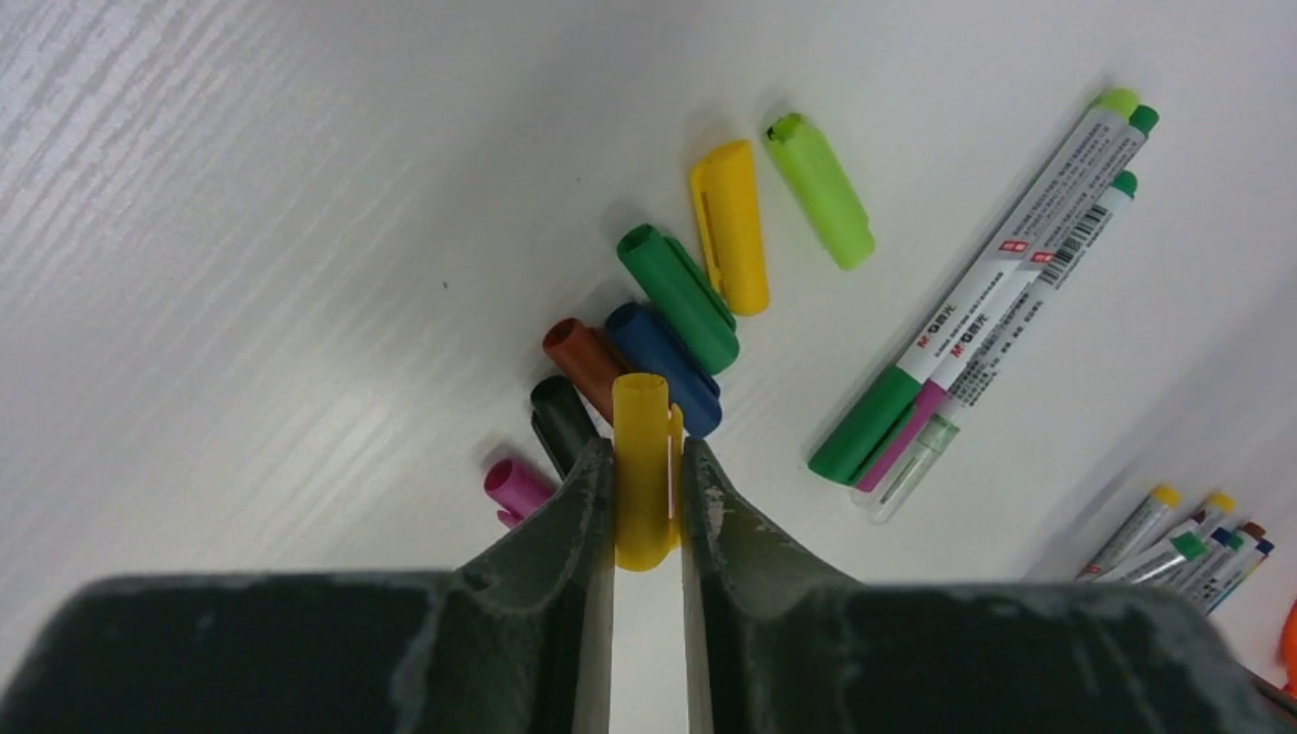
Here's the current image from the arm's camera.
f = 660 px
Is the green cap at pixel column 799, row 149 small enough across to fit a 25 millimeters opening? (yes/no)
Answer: yes
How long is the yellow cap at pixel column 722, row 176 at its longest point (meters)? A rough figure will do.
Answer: 0.04 meters
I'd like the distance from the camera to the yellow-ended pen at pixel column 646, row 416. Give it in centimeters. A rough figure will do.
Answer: 13 centimeters
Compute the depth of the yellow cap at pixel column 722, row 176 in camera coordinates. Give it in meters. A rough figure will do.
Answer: 0.15 meters
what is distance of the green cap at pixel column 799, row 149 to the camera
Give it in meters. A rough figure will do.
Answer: 0.15 meters
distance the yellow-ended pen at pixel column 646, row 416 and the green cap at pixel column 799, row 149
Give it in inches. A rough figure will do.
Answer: 3 inches
